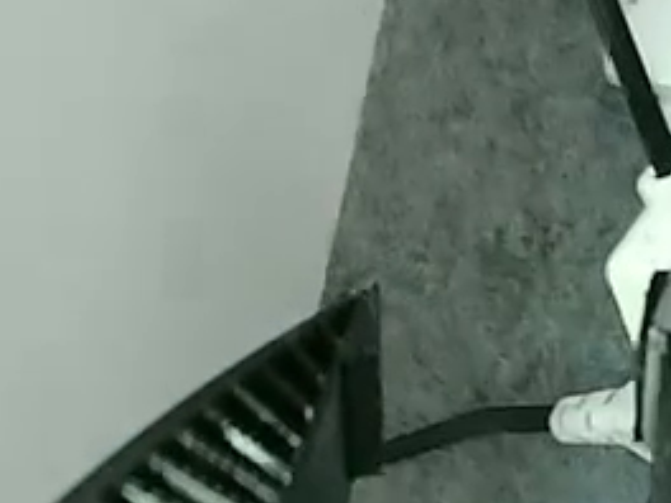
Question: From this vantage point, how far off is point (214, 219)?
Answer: Point (214, 219) lies at roughly 34 centimeters from the camera.

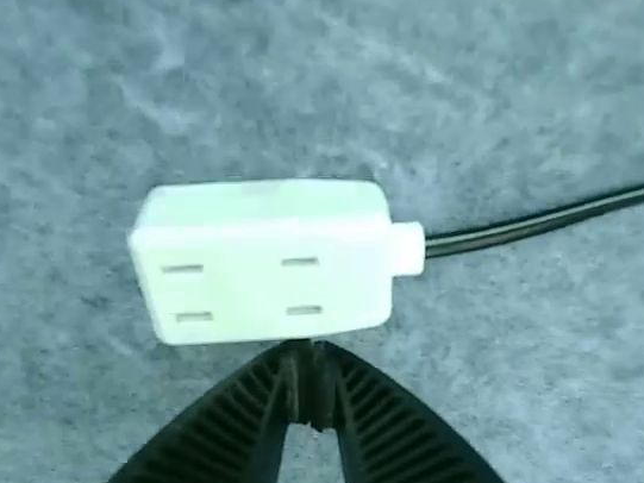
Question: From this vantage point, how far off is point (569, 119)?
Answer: Point (569, 119) lies at roughly 11 centimeters from the camera.

